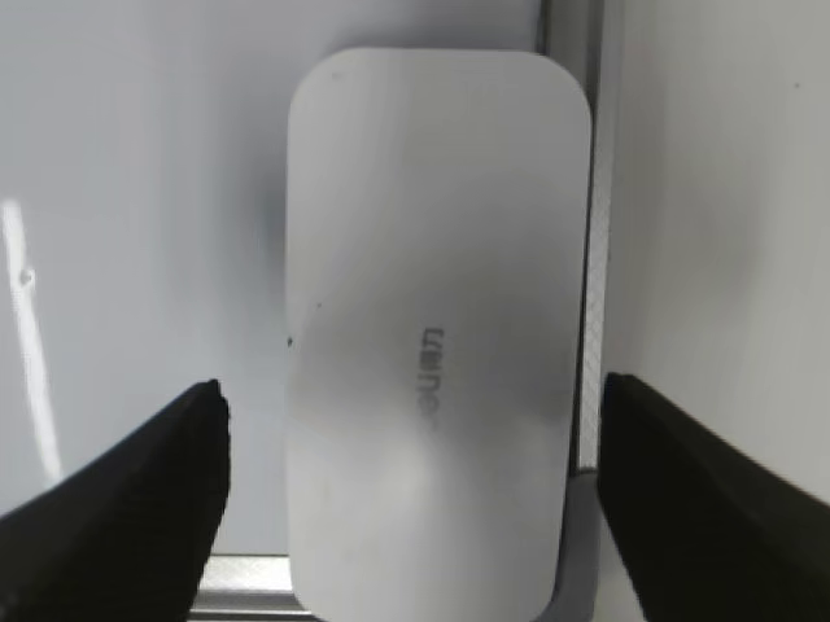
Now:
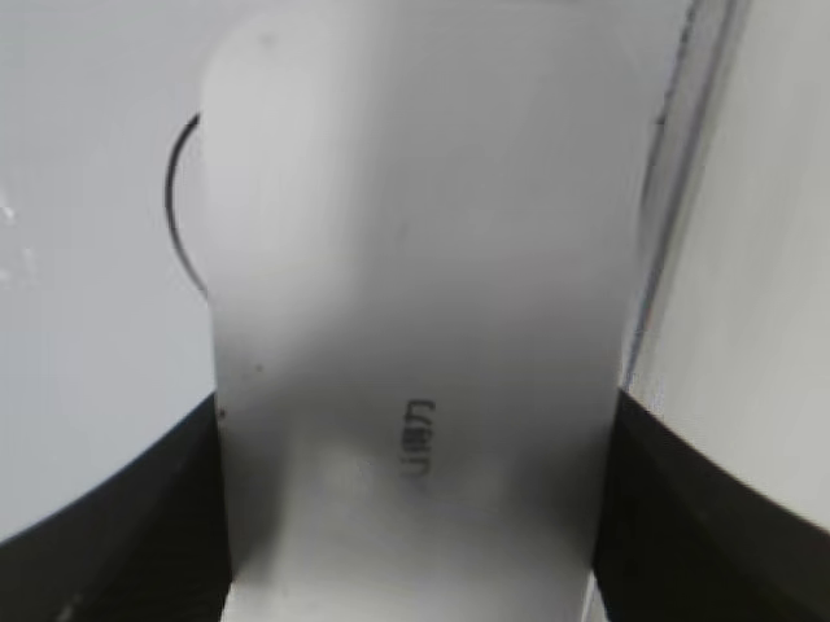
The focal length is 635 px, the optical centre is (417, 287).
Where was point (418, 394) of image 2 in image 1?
moved
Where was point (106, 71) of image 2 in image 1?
out of view
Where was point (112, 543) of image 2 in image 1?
on the gripper
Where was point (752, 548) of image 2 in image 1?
on the gripper
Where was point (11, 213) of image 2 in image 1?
out of view
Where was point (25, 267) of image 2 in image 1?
out of view
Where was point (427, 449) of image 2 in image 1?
moved
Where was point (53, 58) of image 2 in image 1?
out of view
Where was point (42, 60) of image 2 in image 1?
out of view
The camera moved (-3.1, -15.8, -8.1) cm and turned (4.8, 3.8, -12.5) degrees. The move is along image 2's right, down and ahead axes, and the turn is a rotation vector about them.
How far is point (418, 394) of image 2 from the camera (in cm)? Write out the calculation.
Same point in image 1: it moved, so can't triangulate
Depth by eye ≈ 9.5 cm
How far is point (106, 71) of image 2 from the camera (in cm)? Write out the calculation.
Same point in image 1: out of view, so can't triangulate
Depth by eye ≈ 21.4 cm
